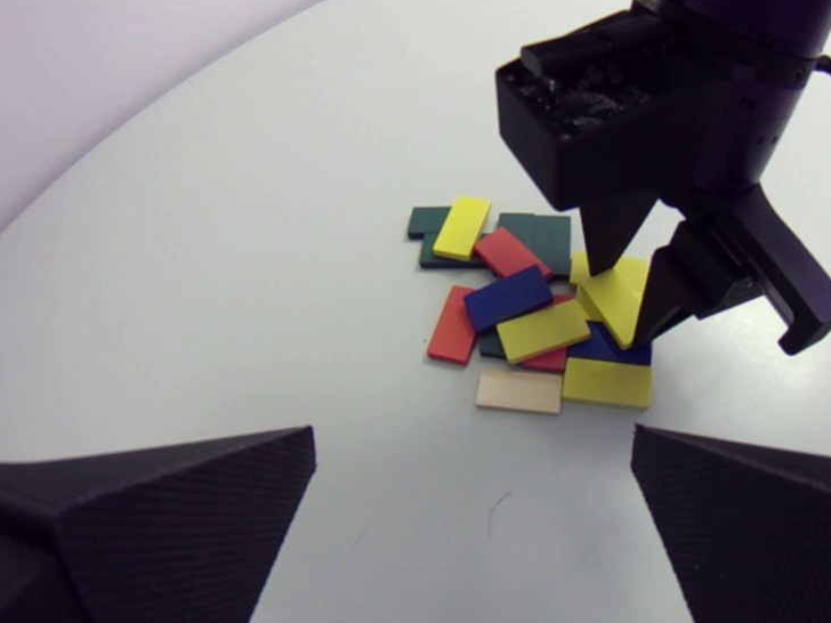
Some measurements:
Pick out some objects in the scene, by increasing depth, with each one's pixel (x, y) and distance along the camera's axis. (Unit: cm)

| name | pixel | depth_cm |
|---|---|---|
| blue block | [600, 345] | 24.8 |
| blue block | [522, 292] | 25.7 |
| red block | [453, 338] | 26.1 |
| red block | [500, 250] | 27.9 |
| dark green block | [553, 247] | 28.2 |
| dark green block | [523, 226] | 29.2 |
| dark green block | [424, 220] | 30.5 |

